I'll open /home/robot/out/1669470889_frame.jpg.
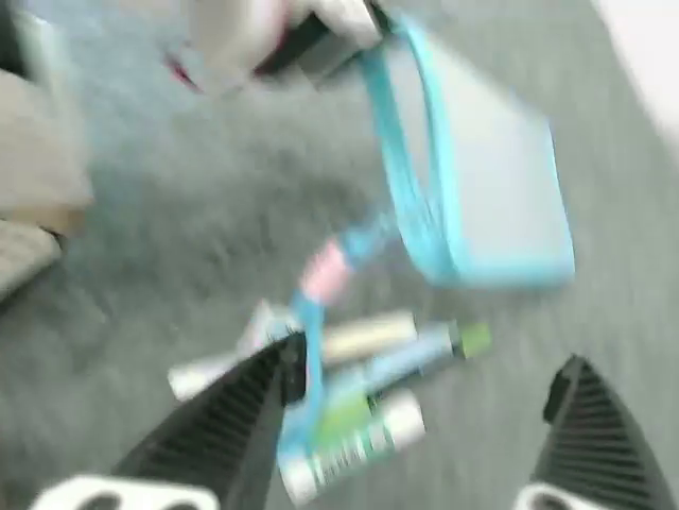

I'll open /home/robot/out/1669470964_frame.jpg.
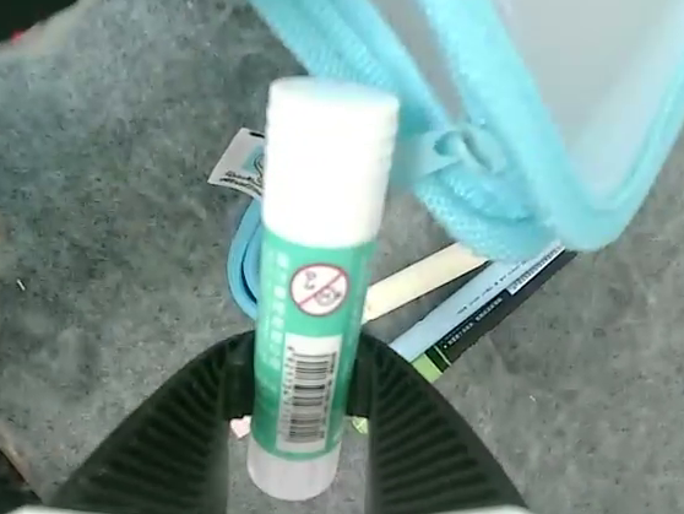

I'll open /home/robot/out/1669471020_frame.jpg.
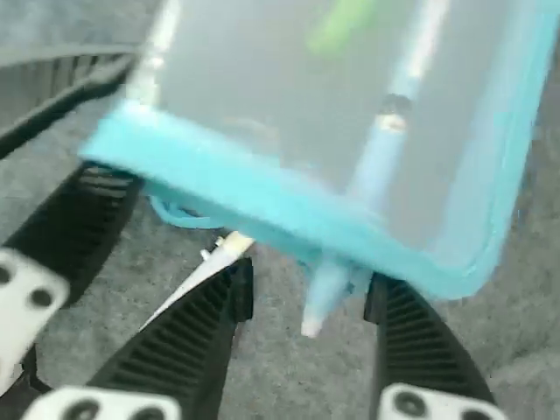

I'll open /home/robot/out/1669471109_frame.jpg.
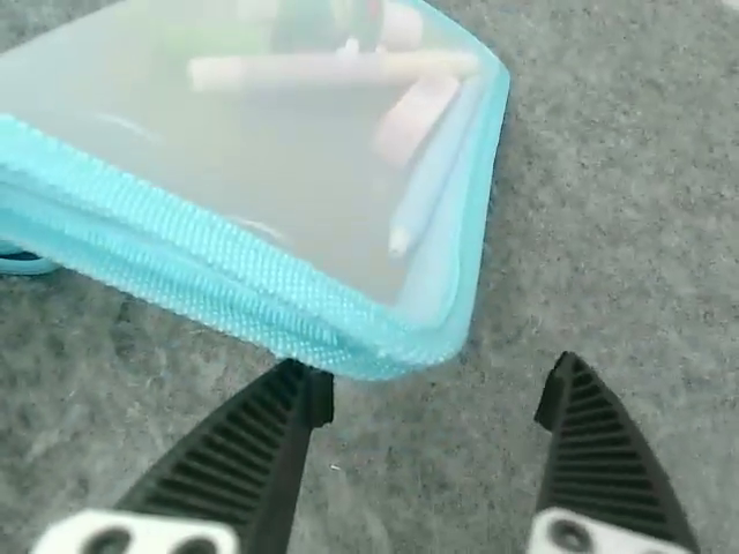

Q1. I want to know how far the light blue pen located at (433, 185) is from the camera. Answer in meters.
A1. ~0.226 m

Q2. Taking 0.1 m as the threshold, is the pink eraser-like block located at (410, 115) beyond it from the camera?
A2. Yes

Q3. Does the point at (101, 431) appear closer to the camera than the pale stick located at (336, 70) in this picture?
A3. Yes

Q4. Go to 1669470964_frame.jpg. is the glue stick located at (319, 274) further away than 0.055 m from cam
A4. Yes

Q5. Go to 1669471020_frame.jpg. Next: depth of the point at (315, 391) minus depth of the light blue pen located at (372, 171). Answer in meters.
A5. ~0.119 m

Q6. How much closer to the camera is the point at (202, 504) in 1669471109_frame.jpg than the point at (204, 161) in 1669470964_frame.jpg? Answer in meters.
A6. 0.127 m

